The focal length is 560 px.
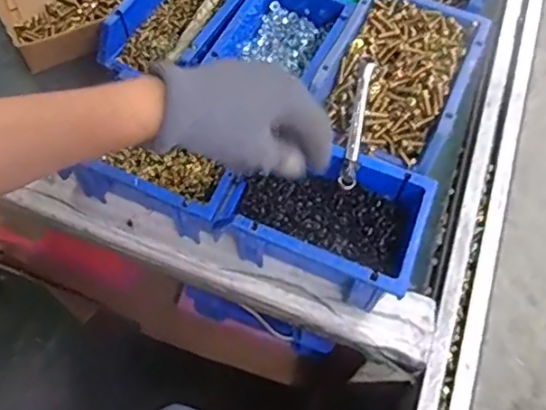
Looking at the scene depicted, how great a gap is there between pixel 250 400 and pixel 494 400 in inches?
26.95

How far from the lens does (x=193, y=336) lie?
2.681 feet

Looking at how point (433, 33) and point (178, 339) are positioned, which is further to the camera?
point (178, 339)

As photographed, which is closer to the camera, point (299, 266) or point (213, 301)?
point (299, 266)

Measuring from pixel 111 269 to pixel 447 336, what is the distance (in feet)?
1.858

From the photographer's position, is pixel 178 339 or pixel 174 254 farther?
pixel 178 339

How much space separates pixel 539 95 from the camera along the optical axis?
595 mm

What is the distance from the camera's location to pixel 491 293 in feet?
1.684

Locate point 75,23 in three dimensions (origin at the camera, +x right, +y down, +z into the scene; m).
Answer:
(-0.207, -0.189, 0.560)

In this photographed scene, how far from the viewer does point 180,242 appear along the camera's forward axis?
1.630ft

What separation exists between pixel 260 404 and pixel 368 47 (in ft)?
2.549

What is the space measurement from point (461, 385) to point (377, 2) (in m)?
0.347

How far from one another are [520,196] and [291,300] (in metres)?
0.249

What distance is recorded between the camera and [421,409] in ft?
1.560

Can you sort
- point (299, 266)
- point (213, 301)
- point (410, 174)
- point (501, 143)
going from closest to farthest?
1. point (410, 174)
2. point (299, 266)
3. point (501, 143)
4. point (213, 301)

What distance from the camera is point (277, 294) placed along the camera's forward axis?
1.576 feet

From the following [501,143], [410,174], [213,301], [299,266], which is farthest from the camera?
[213,301]

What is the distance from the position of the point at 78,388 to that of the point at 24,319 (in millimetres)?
195

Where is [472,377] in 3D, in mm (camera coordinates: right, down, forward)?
(163, 139, 488)

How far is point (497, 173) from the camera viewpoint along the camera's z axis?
56.0 cm

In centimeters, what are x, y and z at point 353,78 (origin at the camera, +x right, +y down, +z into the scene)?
(7.3, -11.6, 50.0)

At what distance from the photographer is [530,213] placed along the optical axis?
1.783 ft

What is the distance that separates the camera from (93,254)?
35.02 inches
